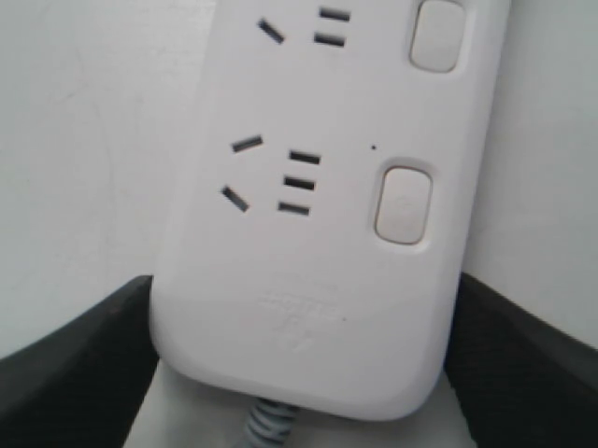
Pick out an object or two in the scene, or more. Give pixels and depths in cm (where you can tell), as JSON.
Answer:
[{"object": "power strip", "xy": [308, 280], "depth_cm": 10.9}, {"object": "grey cord", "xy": [270, 424]}]

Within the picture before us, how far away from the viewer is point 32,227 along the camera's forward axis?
14.1 cm

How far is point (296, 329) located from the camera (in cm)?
10.5

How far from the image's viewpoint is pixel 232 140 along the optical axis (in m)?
0.114

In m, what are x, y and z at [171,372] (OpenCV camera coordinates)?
(-0.037, 0.049, 0.134)

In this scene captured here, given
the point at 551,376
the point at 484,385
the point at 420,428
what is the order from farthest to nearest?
1. the point at 420,428
2. the point at 484,385
3. the point at 551,376

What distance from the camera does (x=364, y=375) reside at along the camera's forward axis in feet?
0.334

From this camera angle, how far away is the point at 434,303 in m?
0.106

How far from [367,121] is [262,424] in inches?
3.06

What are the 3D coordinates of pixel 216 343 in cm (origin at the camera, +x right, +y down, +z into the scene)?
(-1.8, 3.2, 10.5)

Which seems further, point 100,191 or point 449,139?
point 100,191

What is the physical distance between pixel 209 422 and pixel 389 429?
2.00 inches

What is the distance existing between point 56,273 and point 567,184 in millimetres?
152

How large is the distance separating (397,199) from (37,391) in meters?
0.081

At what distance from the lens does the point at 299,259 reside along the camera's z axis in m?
0.109

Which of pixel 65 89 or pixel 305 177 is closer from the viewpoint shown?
pixel 305 177

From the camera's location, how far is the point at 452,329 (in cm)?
11.2

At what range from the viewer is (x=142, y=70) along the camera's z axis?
143mm
